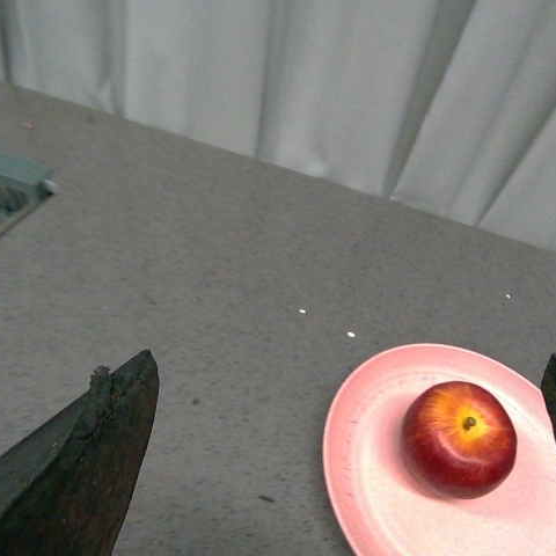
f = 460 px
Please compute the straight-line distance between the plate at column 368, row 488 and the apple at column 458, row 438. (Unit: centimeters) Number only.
8

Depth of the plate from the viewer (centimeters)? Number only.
34

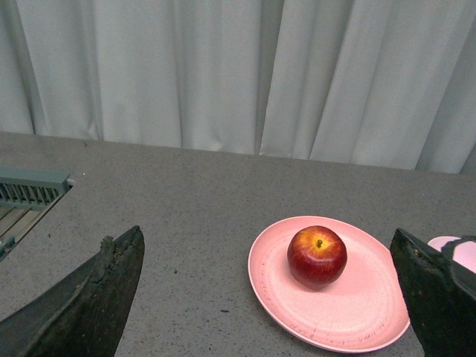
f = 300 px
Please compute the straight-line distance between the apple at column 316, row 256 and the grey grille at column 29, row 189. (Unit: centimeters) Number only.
61

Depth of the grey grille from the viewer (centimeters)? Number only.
63

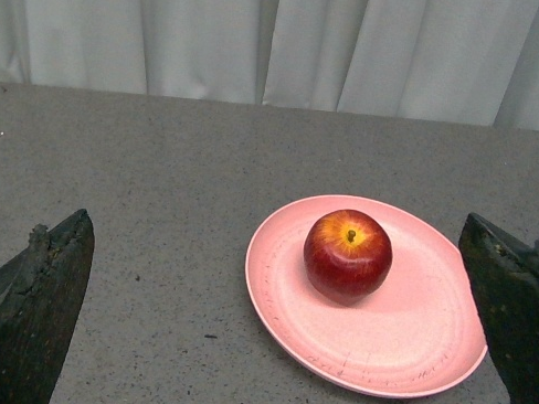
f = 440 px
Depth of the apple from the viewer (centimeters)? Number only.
38

